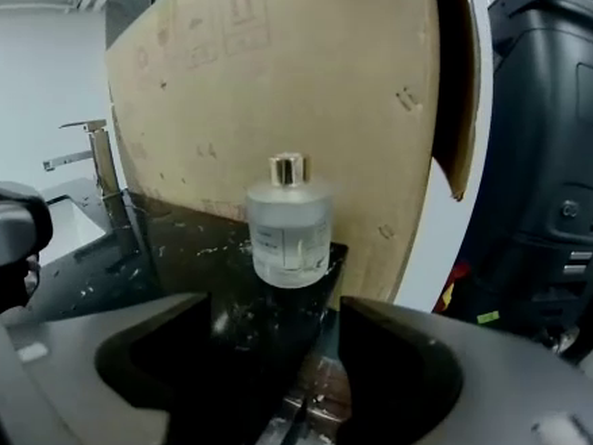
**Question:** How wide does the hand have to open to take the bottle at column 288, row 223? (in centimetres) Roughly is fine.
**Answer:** Approximately 6 centimetres.

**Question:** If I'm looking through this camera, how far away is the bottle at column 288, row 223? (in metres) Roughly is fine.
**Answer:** The depth is 0.13 metres.

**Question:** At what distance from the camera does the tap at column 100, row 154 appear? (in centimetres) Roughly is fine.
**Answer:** Approximately 35 centimetres.

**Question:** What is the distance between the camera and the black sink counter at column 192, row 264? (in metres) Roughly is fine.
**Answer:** The depth is 0.19 metres.

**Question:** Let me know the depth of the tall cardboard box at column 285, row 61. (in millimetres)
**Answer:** 161 millimetres from the camera.

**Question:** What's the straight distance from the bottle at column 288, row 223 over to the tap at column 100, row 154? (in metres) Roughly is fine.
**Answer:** The distance is about 0.45 metres.

